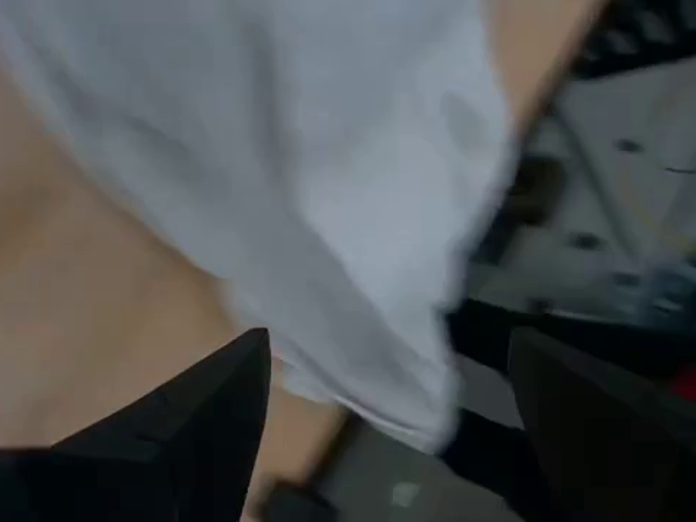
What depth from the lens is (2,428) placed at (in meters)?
0.196

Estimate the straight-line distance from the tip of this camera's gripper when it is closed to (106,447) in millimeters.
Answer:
68

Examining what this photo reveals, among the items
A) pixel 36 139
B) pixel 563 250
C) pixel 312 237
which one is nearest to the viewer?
pixel 36 139

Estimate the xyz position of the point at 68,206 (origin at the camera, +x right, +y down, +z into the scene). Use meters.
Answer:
(-0.120, -0.023, 0.202)

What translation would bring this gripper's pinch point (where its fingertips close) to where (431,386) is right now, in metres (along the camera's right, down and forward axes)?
(0.043, 0.063, 0.200)

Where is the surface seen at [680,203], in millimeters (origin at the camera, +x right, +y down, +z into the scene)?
(1597, -274, 2206)

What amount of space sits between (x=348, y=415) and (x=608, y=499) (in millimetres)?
234

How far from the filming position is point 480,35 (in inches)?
12.78

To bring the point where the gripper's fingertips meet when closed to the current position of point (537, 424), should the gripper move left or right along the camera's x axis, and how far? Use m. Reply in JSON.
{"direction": "right", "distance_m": 0.025}

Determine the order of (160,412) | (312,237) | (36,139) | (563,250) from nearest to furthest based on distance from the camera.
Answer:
(160,412) → (36,139) → (312,237) → (563,250)

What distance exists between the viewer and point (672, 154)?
83.79 inches

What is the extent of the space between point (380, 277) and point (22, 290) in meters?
0.184

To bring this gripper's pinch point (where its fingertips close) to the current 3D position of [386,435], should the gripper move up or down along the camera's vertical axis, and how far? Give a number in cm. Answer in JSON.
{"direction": "down", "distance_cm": 9.6}

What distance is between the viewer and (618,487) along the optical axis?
68 mm

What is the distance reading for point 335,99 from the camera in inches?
10.56

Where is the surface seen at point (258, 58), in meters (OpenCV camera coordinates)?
(-0.046, -0.104, 0.242)

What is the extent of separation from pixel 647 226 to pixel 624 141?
1.388 ft

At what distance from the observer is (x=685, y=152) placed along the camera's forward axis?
2192 mm

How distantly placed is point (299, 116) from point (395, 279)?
0.115m

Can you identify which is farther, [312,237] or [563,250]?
[563,250]

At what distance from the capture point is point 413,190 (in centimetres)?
30.6

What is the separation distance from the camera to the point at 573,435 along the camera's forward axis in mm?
79

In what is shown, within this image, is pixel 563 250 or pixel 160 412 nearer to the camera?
pixel 160 412

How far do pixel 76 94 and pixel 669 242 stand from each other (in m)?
2.566

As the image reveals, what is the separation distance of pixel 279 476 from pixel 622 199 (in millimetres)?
2096

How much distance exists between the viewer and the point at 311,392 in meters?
0.277

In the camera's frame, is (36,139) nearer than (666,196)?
Yes
